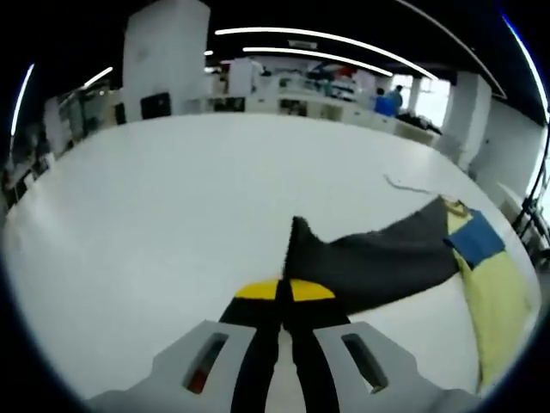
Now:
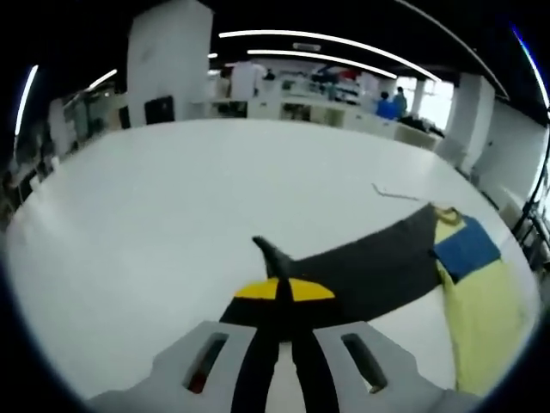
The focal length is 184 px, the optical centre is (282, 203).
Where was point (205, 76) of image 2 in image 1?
[202, 73]
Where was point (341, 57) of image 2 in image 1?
[337, 54]
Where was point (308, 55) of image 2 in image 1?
[304, 53]
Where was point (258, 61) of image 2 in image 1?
[255, 58]
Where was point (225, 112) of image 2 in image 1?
[222, 108]
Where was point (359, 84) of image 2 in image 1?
[355, 82]
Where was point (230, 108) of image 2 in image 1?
[227, 105]
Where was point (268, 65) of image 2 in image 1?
[264, 63]
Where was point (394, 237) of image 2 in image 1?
[412, 227]
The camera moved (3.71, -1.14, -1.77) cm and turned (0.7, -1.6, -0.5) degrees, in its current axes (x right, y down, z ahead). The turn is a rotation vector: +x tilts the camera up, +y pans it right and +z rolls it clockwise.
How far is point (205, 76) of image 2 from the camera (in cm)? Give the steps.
In image 1: (202, 73)
Lens distortion: too large to triangulate
Estimated depth ≈ 207.6 cm
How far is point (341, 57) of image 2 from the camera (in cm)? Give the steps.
In image 1: (337, 54)
Lens distortion: too large to triangulate
Estimated depth ≈ 425.5 cm
